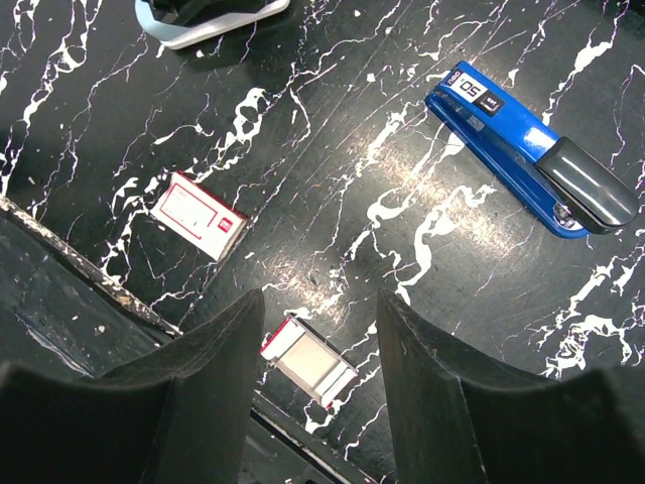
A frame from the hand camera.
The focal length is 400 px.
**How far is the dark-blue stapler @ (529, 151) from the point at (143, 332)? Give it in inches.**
Roughly 12.9 inches

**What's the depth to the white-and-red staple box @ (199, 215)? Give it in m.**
Roughly 0.309 metres

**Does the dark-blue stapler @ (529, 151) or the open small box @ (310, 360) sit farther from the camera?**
The open small box

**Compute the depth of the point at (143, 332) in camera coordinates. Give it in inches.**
Roughly 13.4 inches

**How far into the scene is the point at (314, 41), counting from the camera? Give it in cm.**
Roughly 30.0 centimetres

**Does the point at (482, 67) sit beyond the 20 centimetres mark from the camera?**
Yes

